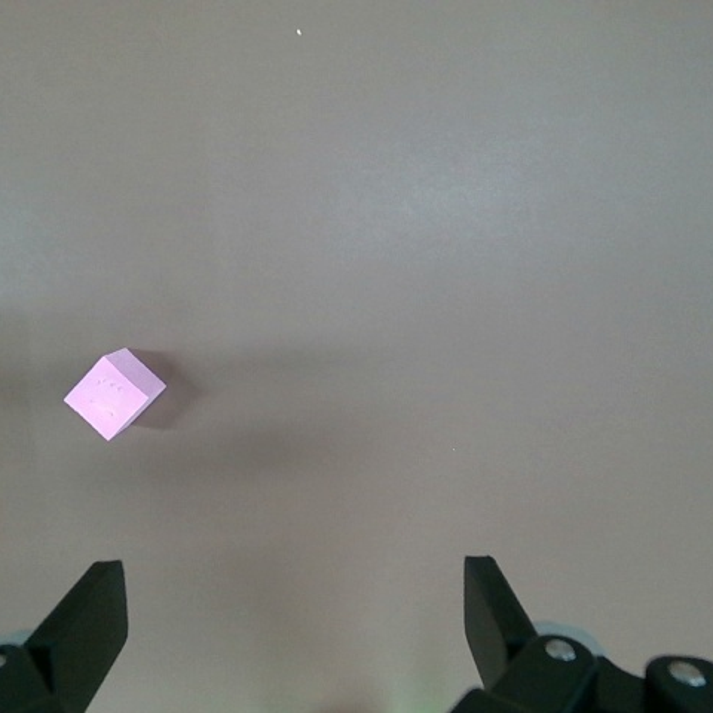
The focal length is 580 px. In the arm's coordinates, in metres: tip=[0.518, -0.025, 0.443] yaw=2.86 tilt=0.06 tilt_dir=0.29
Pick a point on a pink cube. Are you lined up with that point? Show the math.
Pink cube: pixel (119, 386)
Spot straight below the gripper: (339, 352)
Error right in the image ≈ -0.213 m
Error up in the image ≈ -0.023 m
Image right, in the arm's axes = (cos(yaw), sin(yaw)) = (cos(2.86), sin(2.86)) = (-0.961, 0.278)
Image up, in the arm's axes = (-sin(yaw), cos(yaw)) = (-0.278, -0.961)
Move = error right × image right + error up × image up = -0.213 × (-0.961, 0.278) + (-0.023) × (-0.278, -0.961) = (0.211, -0.037) m
Target = tip + move = (0.518, -0.025) + (0.211, -0.037) = (0.729, -0.062) m
Distance to move = √(0.211² + (-0.037)²) = 0.214 m
Lined up (within 0.02 m)? 0.214 ≥ 0.02, so no
